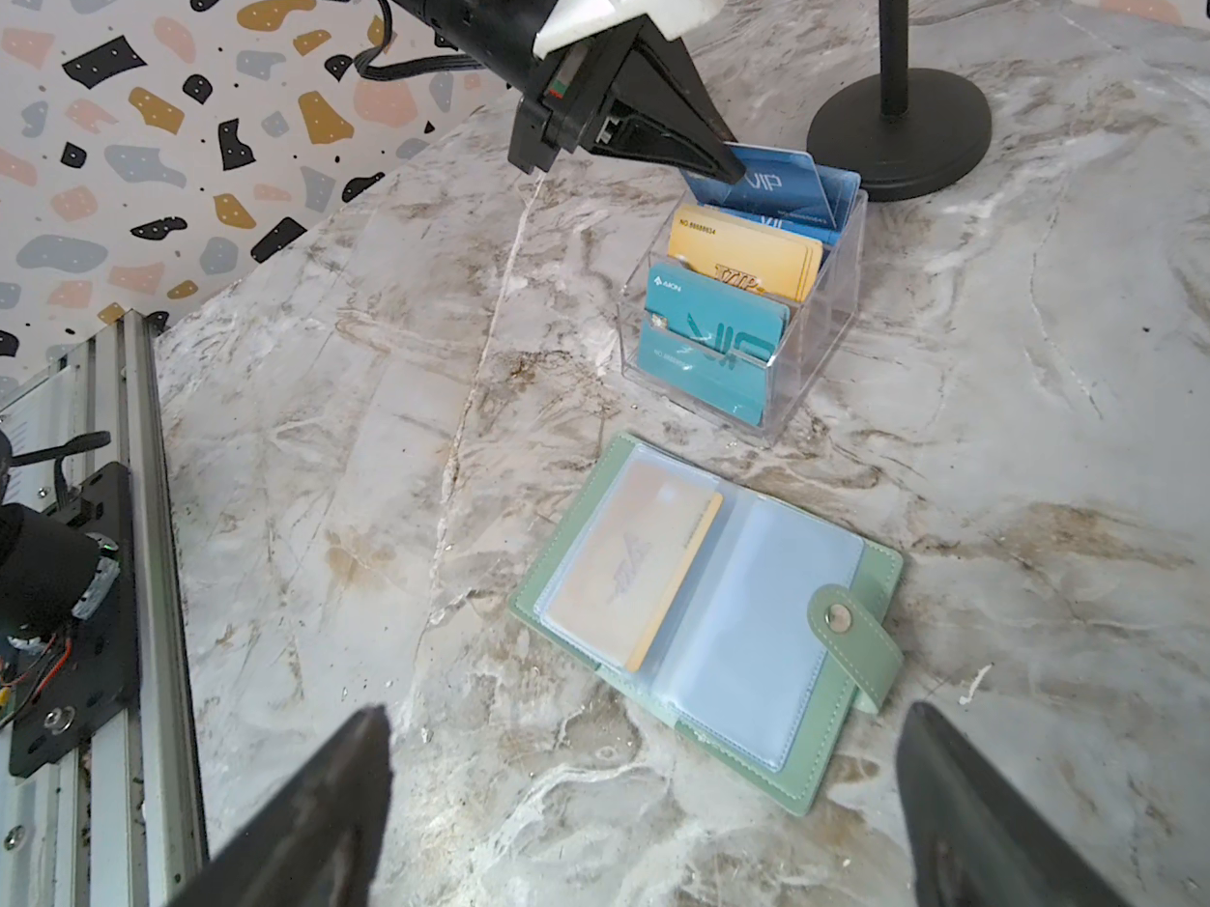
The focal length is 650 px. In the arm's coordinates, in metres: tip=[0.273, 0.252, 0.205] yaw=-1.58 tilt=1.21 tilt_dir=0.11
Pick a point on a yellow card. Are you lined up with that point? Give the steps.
Yellow card: at (636, 571)
Spot straight below the gripper: (793, 880)
Gap right in the picture ≈ -0.054 m
Gap up in the picture ≈ 0.111 m
Picture right, in the arm's axes = (cos(yaw), sin(yaw)) = (cos(-1.58), sin(-1.58)) = (-0.009, -1.000)
Picture up, in the arm's axes = (-sin(yaw), cos(yaw)) = (1.000, -0.009)
Move = gap right × picture right + gap up × picture up = -0.054 × (-0.009, -1.000) + 0.111 × (1.000, -0.009) = (0.111, 0.053) m
Target = tip + move = (0.273, 0.252) + (0.111, 0.053) = (0.384, 0.305) m
Distance to move = √(0.111² + 0.053²) = 0.123 m
Lined up (within 0.02 m)? 0.123 ≥ 0.02, so no
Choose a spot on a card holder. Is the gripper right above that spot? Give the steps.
Card holder: at (882, 571)
Spot straight below the gripper: (793, 880)
Gap right in the picture ≈ 0.054 m
Gap up in the picture ≈ 0.097 m
Picture right, in the arm's axes = (cos(yaw), sin(yaw)) = (cos(-1.58), sin(-1.58)) = (-0.009, -1.000)
Picture up, in the arm's axes = (-sin(yaw), cos(yaw)) = (1.000, -0.009)
Move = gap right × picture right + gap up × picture up = 0.054 × (-0.009, -1.000) + 0.097 × (1.000, -0.009) = (0.097, -0.055) m
Target = tip + move = (0.273, 0.252) + (0.097, -0.055) = (0.370, 0.197) m
Distance to move = √(0.097² + (-0.055)²) = 0.112 m
Lined up (within 0.02 m)? 0.112 ≥ 0.02, so no
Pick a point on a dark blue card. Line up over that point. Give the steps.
Dark blue card: at (776, 184)
Spot straight below the gripper: (793, 880)
Gap right in the picture ≈ 0.043 m (as if seen from straight overhead; perspective puts the point's pixel left of the landing spot)
Gap up in the picture ≈ 0.275 m
Picture right, in the arm's axes = (cos(yaw), sin(yaw)) = (cos(-1.58), sin(-1.58)) = (-0.009, -1.000)
Picture up, in the arm's axes = (-sin(yaw), cos(yaw)) = (1.000, -0.009)
Move = gap right × picture right + gap up × picture up = 0.043 × (-0.009, -1.000) + 0.275 × (1.000, -0.009) = (0.275, -0.045) m
Target = tip + move = (0.273, 0.252) + (0.275, -0.045) = (0.548, 0.207) m
Distance to move = √(0.275² + (-0.045)²) = 0.279 m
Lined up before moving (within 0.02 m)? 0.279 ≥ 0.02, so no
